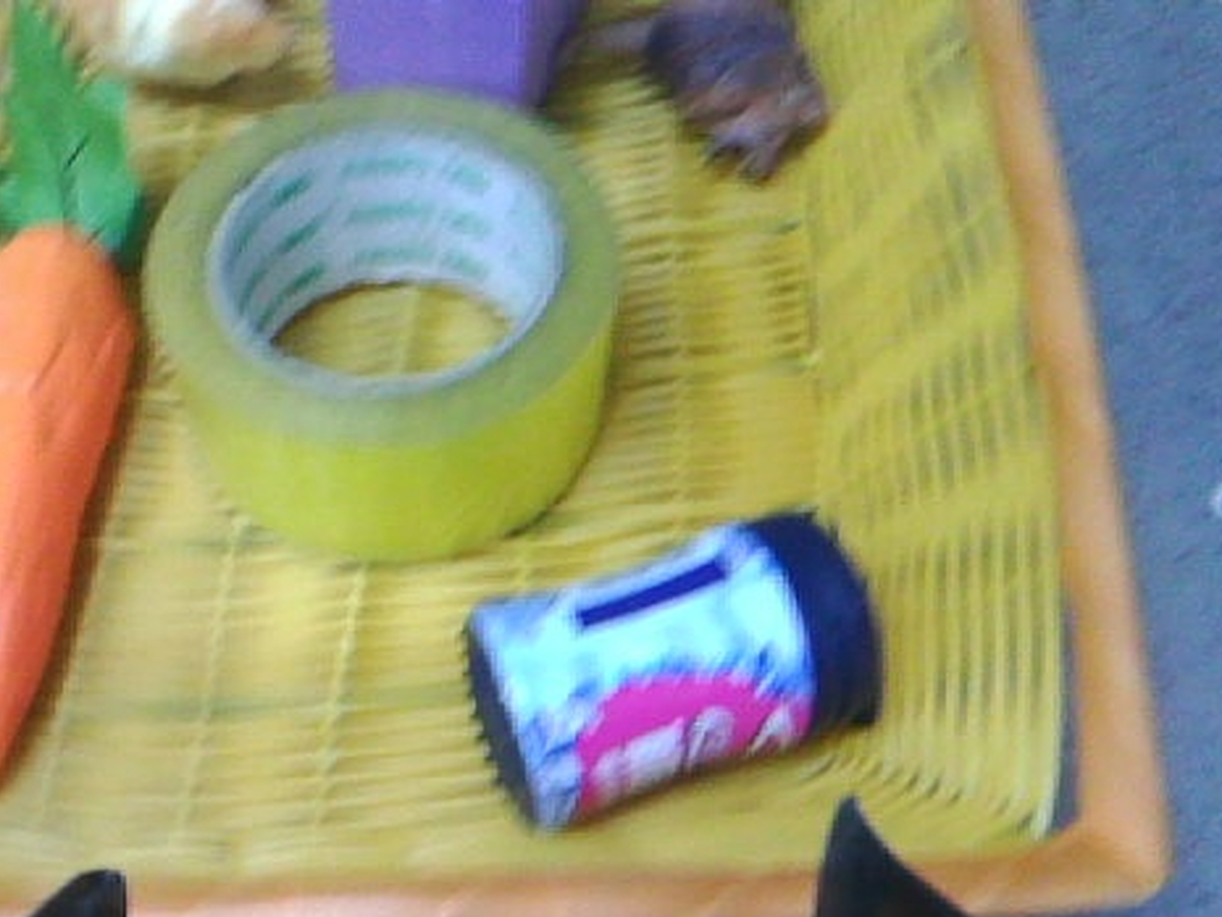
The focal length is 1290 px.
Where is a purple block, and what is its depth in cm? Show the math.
Position in the image: (495, 51)
Edge pixels: (335, 53), (558, 53)
Size in the image = 558 - 335 = 223 px
True size ≈ 6.4 cm
Depth = focal length * true size / size in the image = 1290 * 6.4 / 223 = 37.0 cm
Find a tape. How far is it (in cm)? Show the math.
Position in the image: (353, 190)
Edge pixels: (382, 93), (382, 558)
Size in the image = 558 - 93 = 465 px
True size ≈ 12.1 cm
Depth = focal length * true size / size in the image = 1290 * 12.1 / 465 = 33.6 cm
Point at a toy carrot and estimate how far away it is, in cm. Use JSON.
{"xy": [51, 321], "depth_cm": 31.8}
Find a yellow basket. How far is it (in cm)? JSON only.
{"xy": [858, 340], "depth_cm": 33.2}
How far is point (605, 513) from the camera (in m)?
0.328
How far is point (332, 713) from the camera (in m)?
0.303
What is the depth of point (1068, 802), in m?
0.243
